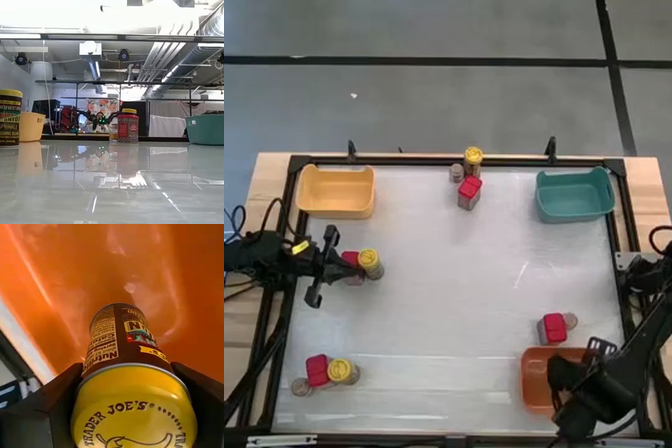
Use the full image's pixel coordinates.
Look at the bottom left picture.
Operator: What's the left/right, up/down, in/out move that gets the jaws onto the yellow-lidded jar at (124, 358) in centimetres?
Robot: Left 0.4cm, up 2.0cm, back 2.5cm.
